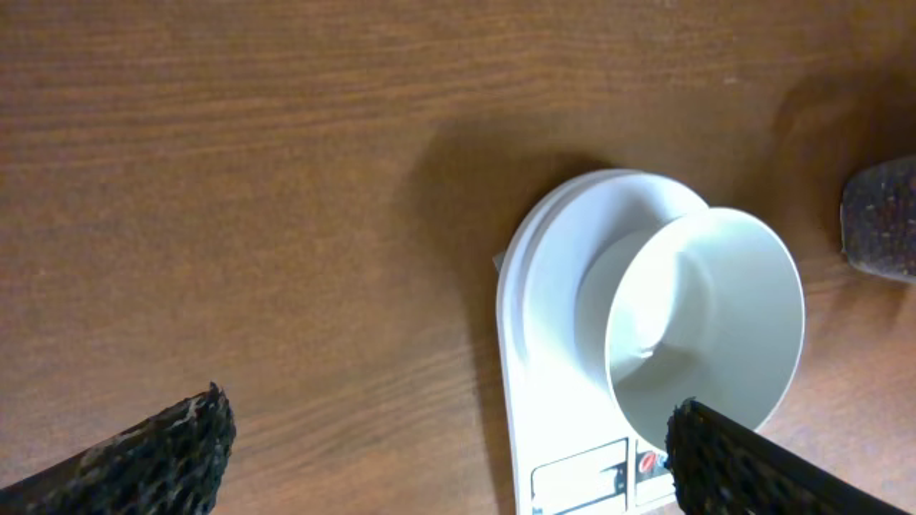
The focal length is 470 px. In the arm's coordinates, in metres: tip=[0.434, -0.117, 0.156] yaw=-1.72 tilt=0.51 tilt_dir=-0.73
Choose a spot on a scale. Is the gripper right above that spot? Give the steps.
Scale: pixel (590, 471)
Where the gripper would land: (367, 309)
Error right in the image ≈ 0.133 m
Error up in the image ≈ -0.101 m
Image right, in the arm's axes = (cos(yaw), sin(yaw)) = (cos(-1.72), sin(-1.72)) = (-0.149, -0.989)
Image up, in the arm's axes = (-sin(yaw), cos(yaw)) = (0.989, -0.149)
Move = error right · image right + error up · image up = 0.133 · (-0.149, -0.989) + (-0.101) · (0.989, -0.149) = (-0.120, -0.116) m
Target = tip + move = (0.434, -0.117) + (-0.120, -0.116) = (0.314, -0.233) m
Distance to move = √((-0.120)² + (-0.116)²) = 0.167 m
Lined up (within 0.02 m)? 0.167 ≥ 0.02, so no
